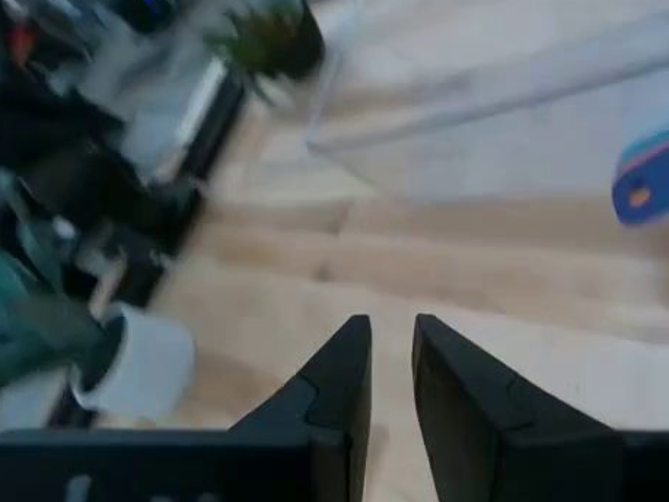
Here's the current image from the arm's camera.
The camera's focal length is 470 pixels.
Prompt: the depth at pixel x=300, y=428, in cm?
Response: 5.9 cm.

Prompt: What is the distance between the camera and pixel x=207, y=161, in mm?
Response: 639 mm.

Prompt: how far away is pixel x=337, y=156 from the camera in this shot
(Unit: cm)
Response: 45.1 cm.

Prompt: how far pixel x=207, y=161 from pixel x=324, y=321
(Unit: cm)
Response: 35.7 cm.

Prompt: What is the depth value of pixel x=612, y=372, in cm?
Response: 22.8 cm.

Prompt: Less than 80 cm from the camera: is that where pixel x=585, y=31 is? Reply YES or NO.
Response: YES.

